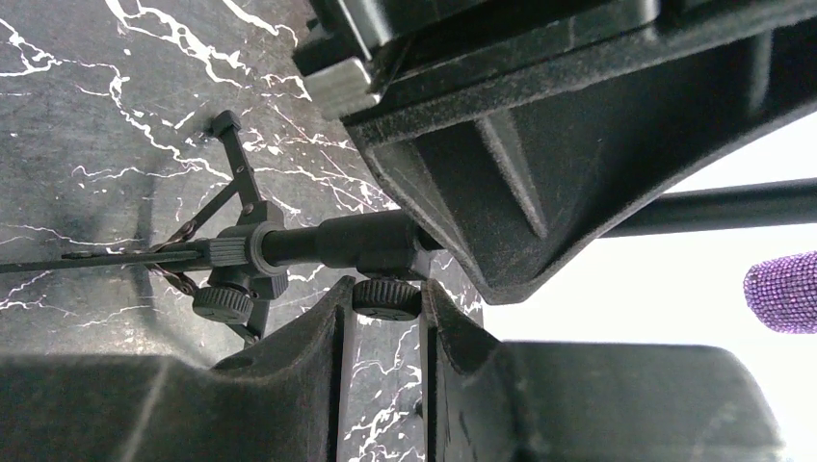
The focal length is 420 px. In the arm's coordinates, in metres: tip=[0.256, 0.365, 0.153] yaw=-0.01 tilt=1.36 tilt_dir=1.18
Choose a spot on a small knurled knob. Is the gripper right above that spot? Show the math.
Small knurled knob: pixel (223, 305)
Spot straight below the gripper: (162, 305)
Error right in the picture ≈ -0.023 m (measured in the arm's xy plane; from this camera angle, the point appears right of the landing spot)
Error up in the picture ≈ -0.006 m
Picture right, in the arm's axes = (cos(yaw), sin(yaw)) = (cos(-0.01), sin(-0.01)) = (1.000, -0.010)
Picture up, in the arm's axes = (-sin(yaw), cos(yaw)) = (0.010, 1.000)
Move = error right × picture right + error up × picture up = -0.023 × (1.000, -0.010) + (-0.006) × (0.010, 1.000) = (-0.023, -0.006) m
Target = tip + move = (0.256, 0.365) + (-0.023, -0.006) = (0.233, 0.359) m
Distance to move = √((-0.023)² + (-0.006)²) = 0.024 m
Lined up (within 0.02 m)? 0.024 ≥ 0.02, so no
